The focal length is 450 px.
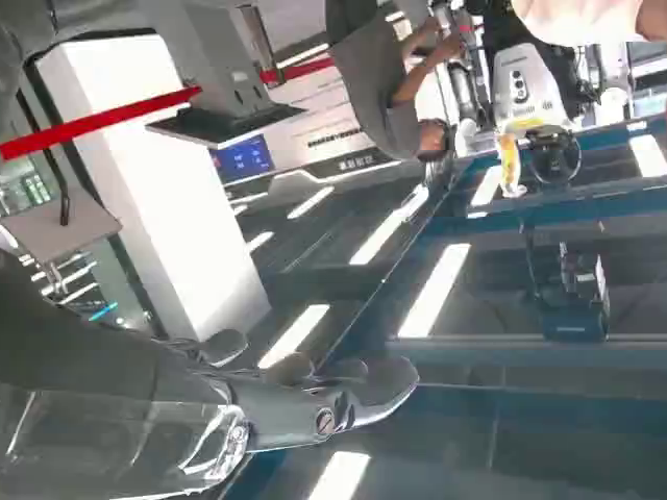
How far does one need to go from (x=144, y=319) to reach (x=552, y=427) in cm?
291.5

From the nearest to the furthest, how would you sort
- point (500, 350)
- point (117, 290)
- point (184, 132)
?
point (184, 132) < point (500, 350) < point (117, 290)

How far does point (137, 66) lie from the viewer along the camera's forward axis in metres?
3.138

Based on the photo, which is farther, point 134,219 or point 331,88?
point 331,88

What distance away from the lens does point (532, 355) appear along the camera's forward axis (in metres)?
2.538

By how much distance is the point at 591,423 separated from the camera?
2.149 m

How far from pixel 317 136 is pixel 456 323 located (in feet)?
15.332

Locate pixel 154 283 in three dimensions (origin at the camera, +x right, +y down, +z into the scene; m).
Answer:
(-1.400, 0.266, 3.431)

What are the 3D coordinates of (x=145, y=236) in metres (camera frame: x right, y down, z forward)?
(-1.386, -0.096, 3.224)

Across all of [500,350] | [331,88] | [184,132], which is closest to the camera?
[184,132]

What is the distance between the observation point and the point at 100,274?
3.488 m

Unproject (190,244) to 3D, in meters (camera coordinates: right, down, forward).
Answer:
(-1.108, -0.044, 3.410)

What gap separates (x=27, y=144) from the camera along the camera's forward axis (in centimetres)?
117.7

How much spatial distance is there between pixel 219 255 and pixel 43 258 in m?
2.320

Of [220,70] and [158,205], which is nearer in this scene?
[220,70]

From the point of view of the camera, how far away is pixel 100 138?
298.9 cm

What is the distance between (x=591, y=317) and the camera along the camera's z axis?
212.2 cm

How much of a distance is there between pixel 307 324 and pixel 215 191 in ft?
4.258

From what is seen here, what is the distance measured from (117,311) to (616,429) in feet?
11.167

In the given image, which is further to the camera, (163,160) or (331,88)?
(331,88)

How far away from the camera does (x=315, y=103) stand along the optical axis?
22.513 feet

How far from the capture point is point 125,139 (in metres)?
3.064

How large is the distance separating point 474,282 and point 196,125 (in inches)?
108.16
